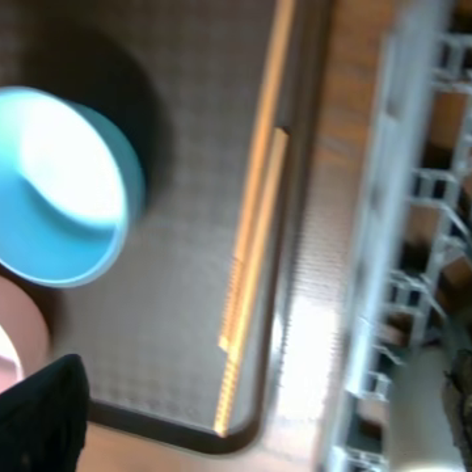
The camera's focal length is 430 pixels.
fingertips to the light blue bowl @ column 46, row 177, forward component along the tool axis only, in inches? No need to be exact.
9
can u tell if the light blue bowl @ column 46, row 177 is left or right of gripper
left
